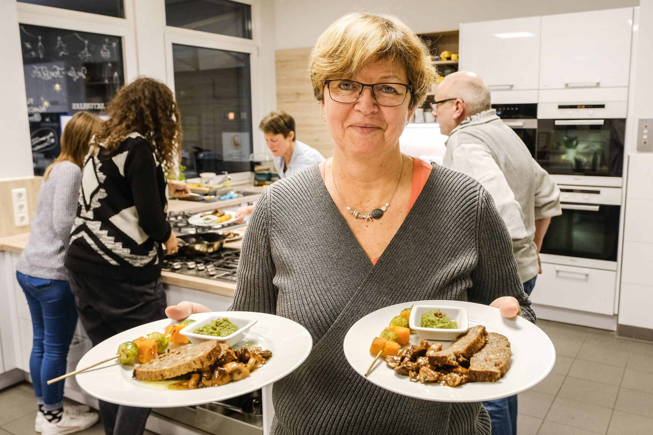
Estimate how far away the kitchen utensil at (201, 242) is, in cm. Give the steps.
Edge pixels: (178, 244), (225, 240)
Actual size: about 24.1 cm
Apparent size = sqrt((225 - 178)^2 + (244 - 240)^2) = 47 px
Focal length: about 520 px
Distance from the camera = focal length * actual size / apparent size = 520 * 24.1 / 47 = 266.6 cm
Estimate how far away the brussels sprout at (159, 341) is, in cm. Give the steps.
Edge pixels: (151, 333), (164, 352)
Actual size: about 4.5 cm
Apparent size = sqrt((164 - 151)^2 + (352 - 333)^2) = 23 px
Distance from the camera = focal length * actual size / apparent size = 520 * 4.5 / 23 = 101.7 cm
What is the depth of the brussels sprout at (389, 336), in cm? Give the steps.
Edge pixels: (381, 333), (398, 338)
Actual size: about 3.2 cm
Apparent size = sqrt((398 - 381)^2 + (338 - 333)^2) = 18 px
Distance from the camera = focal length * actual size / apparent size = 520 * 3.2 / 18 = 92.4 cm
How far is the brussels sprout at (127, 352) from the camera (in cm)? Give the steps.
Edge pixels: (127, 341), (127, 363)
Actual size: about 3.8 cm
Apparent size = 363 - 341 = 22 px
Distance from the camera = focal length * actual size / apparent size = 520 * 3.8 / 22 = 89.8 cm
